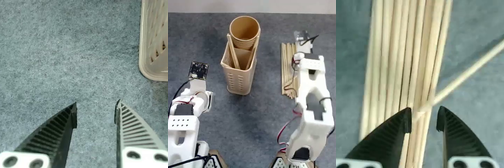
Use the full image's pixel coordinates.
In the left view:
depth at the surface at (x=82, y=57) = 0.189 m
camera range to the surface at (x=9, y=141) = 0.184 m
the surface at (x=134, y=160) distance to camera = 0.065 m
